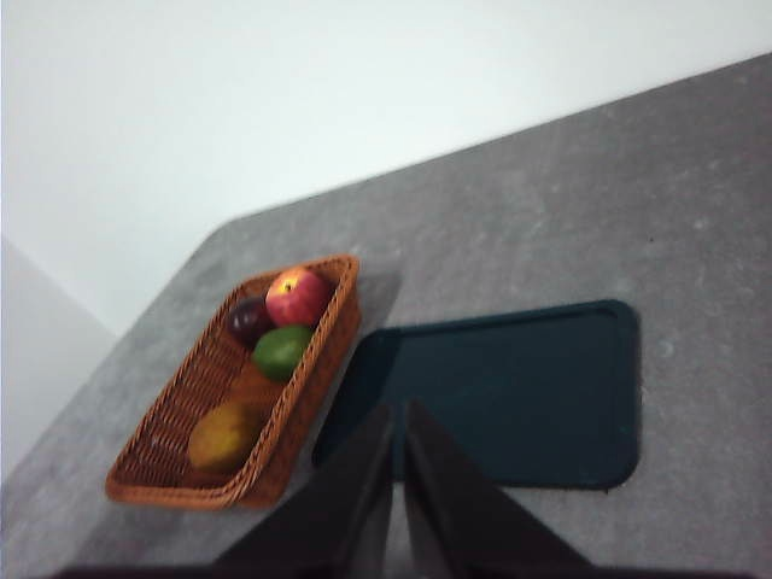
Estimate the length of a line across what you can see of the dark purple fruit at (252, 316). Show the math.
Actual span ≈ 5.1 cm
Opposite edges: (235, 337), (265, 303)
Span in pixels = √((265 − 235)² + (337 − 303)²) = 45 px
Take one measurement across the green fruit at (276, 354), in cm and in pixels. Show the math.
Actual span ≈ 5.5 cm
Opposite edges: (266, 375), (291, 326)
Span in pixels = √((291 − 266)² + (375 − 326)²) = 55 px
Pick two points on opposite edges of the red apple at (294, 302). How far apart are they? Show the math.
Actual span ≈ 6.2 cm
Opposite edges: (284, 324), (310, 271)
Span in pixels = √((310 − 284)² + (324 − 271)²) = 59 px
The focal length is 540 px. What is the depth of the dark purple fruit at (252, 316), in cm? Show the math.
Distance from the camera = focal length × actual span ÷ span in pixels = 540 × 5.1 ÷ 45 = 61.2 cm
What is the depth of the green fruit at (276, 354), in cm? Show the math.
Distance from the camera = focal length × actual span ÷ span in pixels = 540 × 5.5 ÷ 55 = 54.0 cm
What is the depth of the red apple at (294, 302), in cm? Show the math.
Distance from the camera = focal length × actual span ÷ span in pixels = 540 × 6.2 ÷ 59 = 56.7 cm
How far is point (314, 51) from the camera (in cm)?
76.2
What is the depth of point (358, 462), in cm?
9.2
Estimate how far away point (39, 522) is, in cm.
61.5
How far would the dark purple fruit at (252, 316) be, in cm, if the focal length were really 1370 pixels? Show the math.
Distance from the camera = focal length × actual span ÷ span in pixels = 1370 × 5.1 ÷ 45 = 155.3 cm
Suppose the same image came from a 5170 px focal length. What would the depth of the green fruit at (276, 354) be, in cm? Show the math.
Distance from the camera = focal length × actual span ÷ span in pixels = 5170 × 5.5 ÷ 55 = 517.0 cm
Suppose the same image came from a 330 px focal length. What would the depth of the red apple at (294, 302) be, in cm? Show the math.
Distance from the camera = focal length × actual span ÷ span in pixels = 330 × 6.2 ÷ 59 = 34.7 cm
